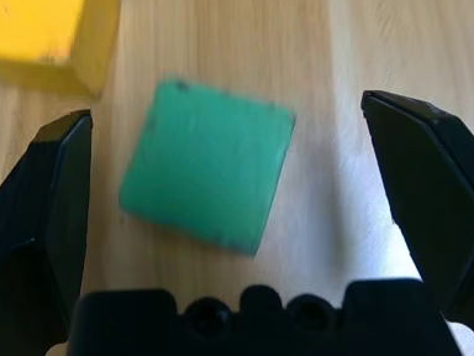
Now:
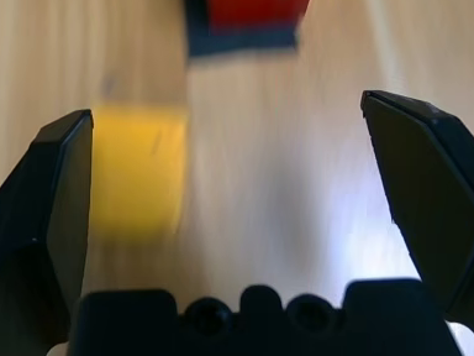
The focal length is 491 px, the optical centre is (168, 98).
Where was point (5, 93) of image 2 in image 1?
out of view
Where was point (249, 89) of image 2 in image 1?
out of view
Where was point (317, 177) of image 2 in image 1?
[239, 50]
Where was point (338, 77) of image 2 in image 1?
out of view
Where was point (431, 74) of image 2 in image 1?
out of view
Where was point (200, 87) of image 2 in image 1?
out of view
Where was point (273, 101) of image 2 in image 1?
out of view
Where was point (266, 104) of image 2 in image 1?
out of view
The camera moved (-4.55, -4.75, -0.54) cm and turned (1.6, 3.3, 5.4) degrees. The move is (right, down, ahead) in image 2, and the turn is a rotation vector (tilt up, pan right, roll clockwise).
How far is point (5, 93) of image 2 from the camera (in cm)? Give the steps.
In image 1: out of view, so can't triangulate
Estimated depth ≈ 22.4 cm
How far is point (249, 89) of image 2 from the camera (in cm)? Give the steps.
In image 1: out of view, so can't triangulate
Estimated depth ≈ 21.3 cm
